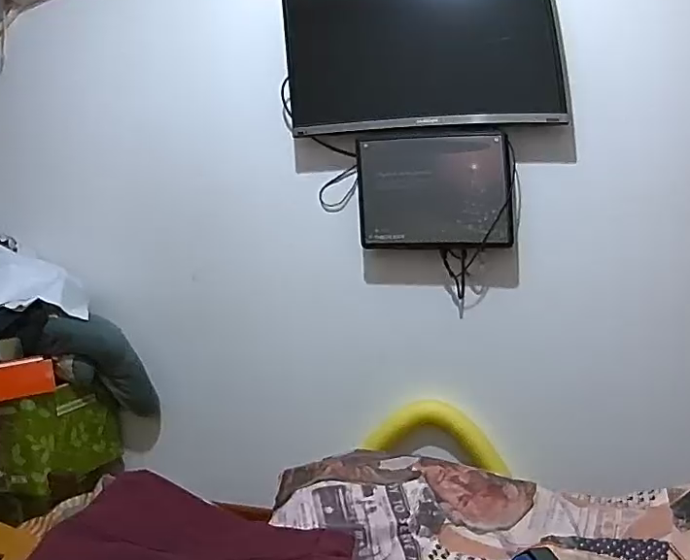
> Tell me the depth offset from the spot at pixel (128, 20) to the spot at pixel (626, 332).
-0.31 m
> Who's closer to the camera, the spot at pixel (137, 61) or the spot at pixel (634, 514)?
the spot at pixel (634, 514)
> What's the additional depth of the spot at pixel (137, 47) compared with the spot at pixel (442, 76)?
0.29 m
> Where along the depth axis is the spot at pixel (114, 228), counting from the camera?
1.78 m
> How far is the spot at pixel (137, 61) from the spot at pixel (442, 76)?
0.94 m
